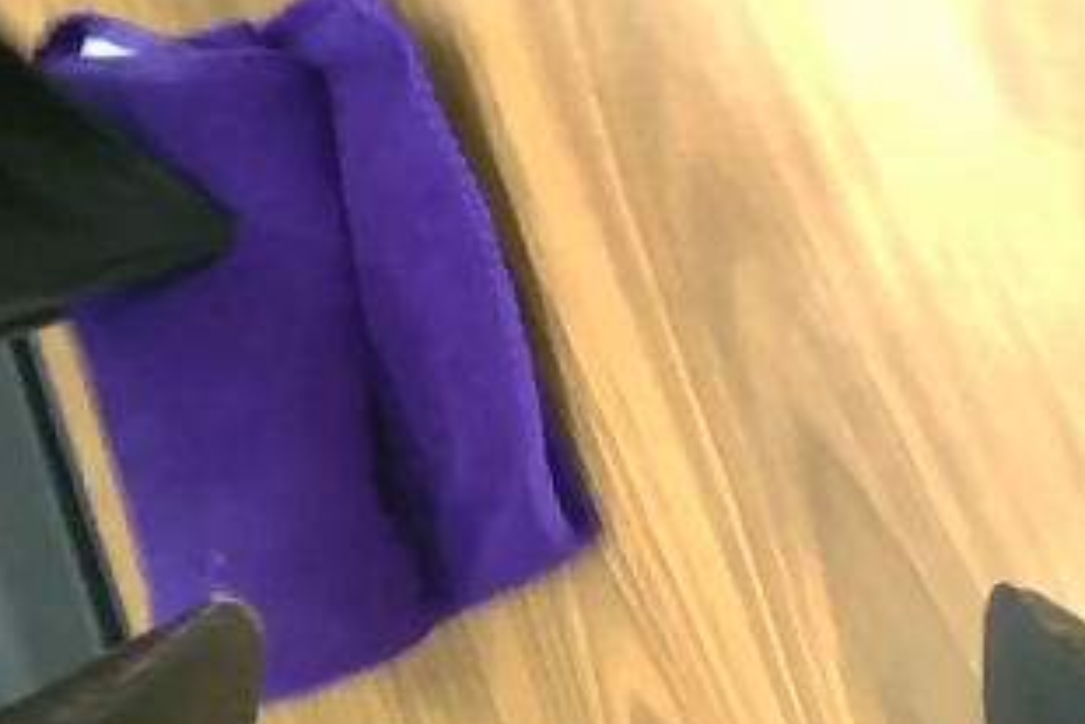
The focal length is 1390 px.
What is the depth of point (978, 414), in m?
0.264
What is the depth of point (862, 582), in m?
0.283
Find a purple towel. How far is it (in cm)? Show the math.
Position in the image: (309, 368)
Edge pixels: (89, 389), (503, 248)
Apparent size = √((503 - 89)² + (389 - 248)²) = 437 px
True size ≈ 10.0 cm
Depth = focal length × true size / apparent size = 1390 × 10.0 / 437 = 31.8 cm
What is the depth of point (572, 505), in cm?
32.2
